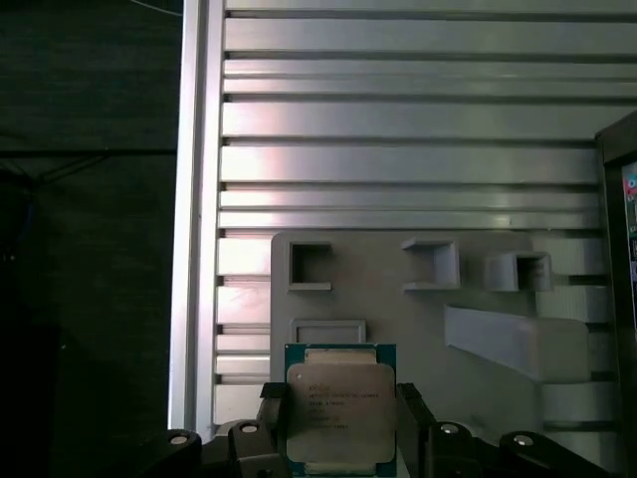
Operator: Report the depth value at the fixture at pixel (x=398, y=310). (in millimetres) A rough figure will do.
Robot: 321 millimeters
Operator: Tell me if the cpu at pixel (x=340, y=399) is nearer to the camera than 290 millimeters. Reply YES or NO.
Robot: YES
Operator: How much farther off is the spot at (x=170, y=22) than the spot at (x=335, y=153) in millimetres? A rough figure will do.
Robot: 918 millimeters
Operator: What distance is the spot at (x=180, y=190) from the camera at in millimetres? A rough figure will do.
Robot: 336 millimeters
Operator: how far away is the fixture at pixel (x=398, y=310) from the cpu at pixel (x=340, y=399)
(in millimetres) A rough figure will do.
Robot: 179 millimeters
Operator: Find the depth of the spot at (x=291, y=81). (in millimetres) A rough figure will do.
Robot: 348 millimeters
